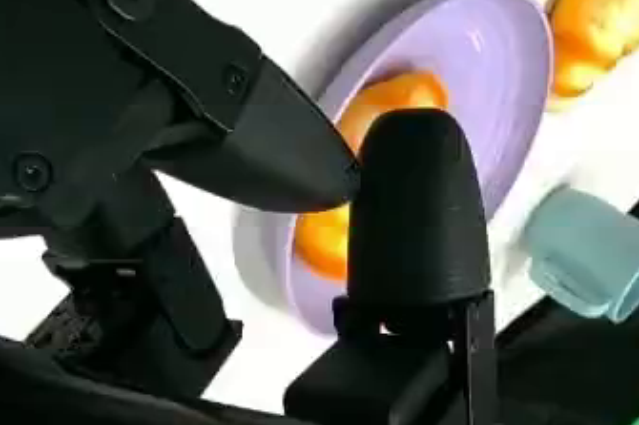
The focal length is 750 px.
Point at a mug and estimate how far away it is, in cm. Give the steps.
Position in the image: (596, 256)
Opposite edges: (563, 306), (615, 206)
Span in pixels = √((615 - 563)² + (306 - 206)²) = 113 px
Real span ≈ 8.6 cm
Distance = focal length × real span / span in pixels = 750 × 8.6 / 113 = 57.1 cm
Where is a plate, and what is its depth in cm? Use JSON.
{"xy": [493, 48], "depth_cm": 38.4}
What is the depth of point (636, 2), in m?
0.41
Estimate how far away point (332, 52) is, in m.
0.31
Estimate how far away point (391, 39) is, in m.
0.29
